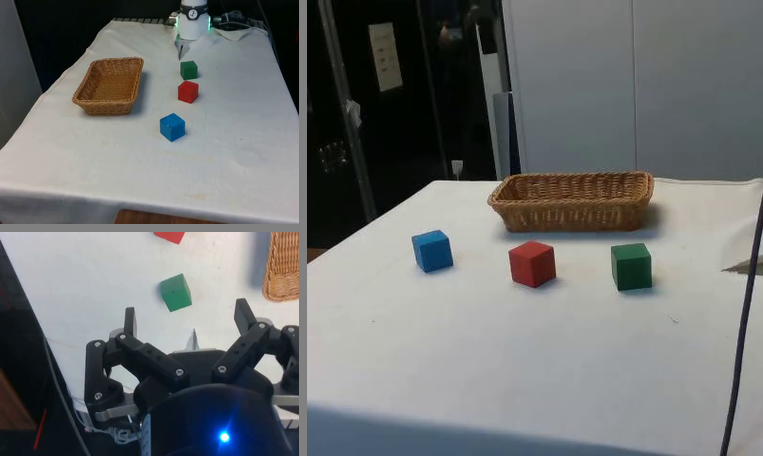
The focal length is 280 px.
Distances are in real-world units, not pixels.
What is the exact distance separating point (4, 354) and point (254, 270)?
164.6 centimetres

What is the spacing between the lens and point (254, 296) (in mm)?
630

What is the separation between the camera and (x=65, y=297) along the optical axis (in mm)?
639

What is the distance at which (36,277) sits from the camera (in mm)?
605

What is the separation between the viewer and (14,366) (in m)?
1.854

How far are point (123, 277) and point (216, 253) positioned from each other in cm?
19.5

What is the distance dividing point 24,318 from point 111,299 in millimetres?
1137

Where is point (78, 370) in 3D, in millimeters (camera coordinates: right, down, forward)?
(-207, 64, 828)

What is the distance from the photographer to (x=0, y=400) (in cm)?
137.5

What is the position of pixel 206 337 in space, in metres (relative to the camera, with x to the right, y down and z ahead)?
(0.141, -0.030, 0.720)

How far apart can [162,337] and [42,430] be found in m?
1.144

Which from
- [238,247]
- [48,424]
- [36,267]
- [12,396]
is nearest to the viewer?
[238,247]

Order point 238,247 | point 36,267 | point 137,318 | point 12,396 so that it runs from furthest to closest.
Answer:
point 12,396
point 137,318
point 36,267
point 238,247

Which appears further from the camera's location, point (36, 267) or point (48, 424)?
point (48, 424)

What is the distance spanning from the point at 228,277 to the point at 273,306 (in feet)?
0.445

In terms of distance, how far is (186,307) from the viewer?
65.4cm

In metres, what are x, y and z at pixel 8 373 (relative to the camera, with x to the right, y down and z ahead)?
(-0.952, 0.166, 1.918)

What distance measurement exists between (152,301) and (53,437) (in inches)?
46.43

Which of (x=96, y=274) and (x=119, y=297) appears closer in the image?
(x=96, y=274)

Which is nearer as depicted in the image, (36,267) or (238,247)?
(238,247)

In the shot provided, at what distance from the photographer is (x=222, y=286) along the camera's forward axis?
0.612 m

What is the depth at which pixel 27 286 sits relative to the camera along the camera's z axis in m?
0.622

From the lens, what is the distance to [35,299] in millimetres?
647
